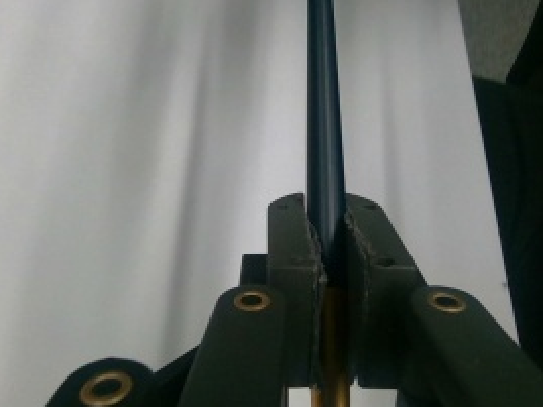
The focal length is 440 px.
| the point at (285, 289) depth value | 7.9 cm |
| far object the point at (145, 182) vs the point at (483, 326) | the point at (145, 182) |
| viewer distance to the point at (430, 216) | 22.4 cm |
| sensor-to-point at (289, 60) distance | 25.7 cm |
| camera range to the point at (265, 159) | 23.2 cm |
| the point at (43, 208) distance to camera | 21.6 cm |
